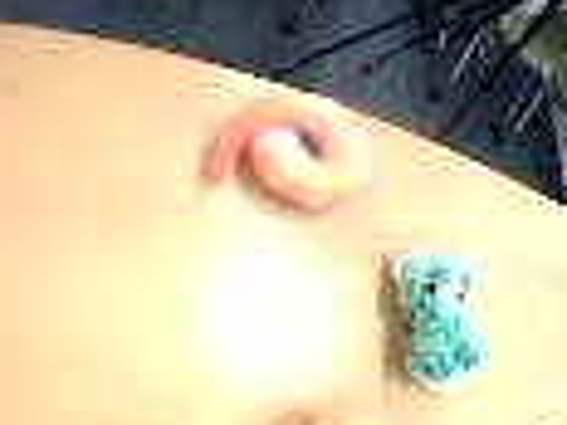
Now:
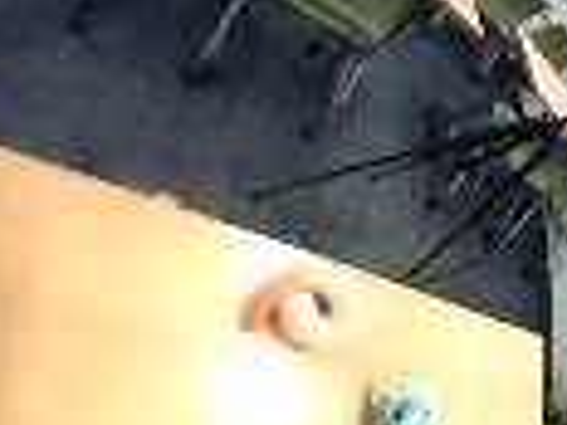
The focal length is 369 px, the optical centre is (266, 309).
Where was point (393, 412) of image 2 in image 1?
[425, 283]
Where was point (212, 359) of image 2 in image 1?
[173, 224]
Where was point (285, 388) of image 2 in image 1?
[276, 256]
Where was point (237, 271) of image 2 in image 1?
[192, 106]
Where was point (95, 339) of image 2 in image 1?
[5, 210]
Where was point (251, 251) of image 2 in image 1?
[208, 82]
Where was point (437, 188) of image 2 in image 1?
[437, 78]
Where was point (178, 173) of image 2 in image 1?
hidden
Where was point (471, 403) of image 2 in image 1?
[510, 280]
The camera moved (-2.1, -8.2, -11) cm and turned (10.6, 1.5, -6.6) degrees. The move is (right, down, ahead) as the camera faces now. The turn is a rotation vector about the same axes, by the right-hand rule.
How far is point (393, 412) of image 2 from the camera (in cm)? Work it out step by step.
Match in image 1: (425, 283)
Lens distortion: too large to triangulate
Depth ≈ 45.8 cm
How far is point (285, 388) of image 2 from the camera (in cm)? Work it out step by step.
Match in image 1: (276, 256)
Lens distortion: small
With the camera's turn undone = (276, 256) rotated by (-10.6, -1.5, 6.6) degrees = (268, 325)
Shift in y = 325 - 388 = -63 px
Pixels from centre = 325 - 309 = 16 px
Depth = (focal length × move down - pixels from centre × move ahead) / shift = (369 × (-8.2) - 16 × (-11)) / (-63) = (-3025.8 - (-176)) / (-63) = -2849.8 / (-63) = 45.2 cm
